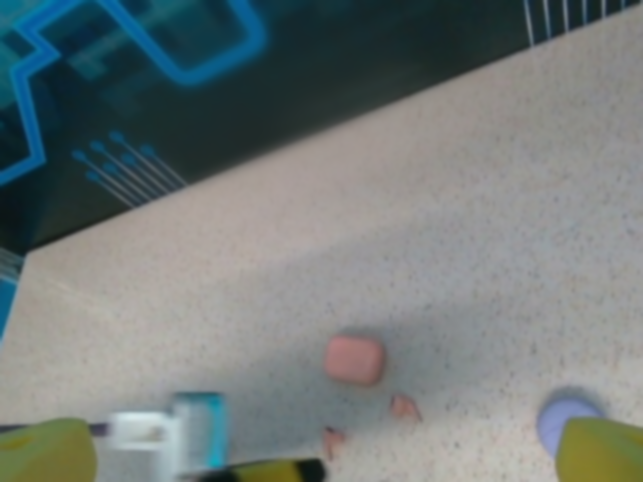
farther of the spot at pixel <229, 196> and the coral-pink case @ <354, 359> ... the spot at pixel <229, 196>
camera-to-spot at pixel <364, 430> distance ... 0.437 m
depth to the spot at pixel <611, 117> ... 0.473 m
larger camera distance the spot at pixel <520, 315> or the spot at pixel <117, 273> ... the spot at pixel <117, 273>
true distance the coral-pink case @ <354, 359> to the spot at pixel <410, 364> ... 0.052 m
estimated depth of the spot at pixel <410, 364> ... 0.447 m
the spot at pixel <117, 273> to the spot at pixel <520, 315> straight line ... 0.567 m
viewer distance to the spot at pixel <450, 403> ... 0.414 m
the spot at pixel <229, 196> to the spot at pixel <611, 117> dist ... 0.465 m
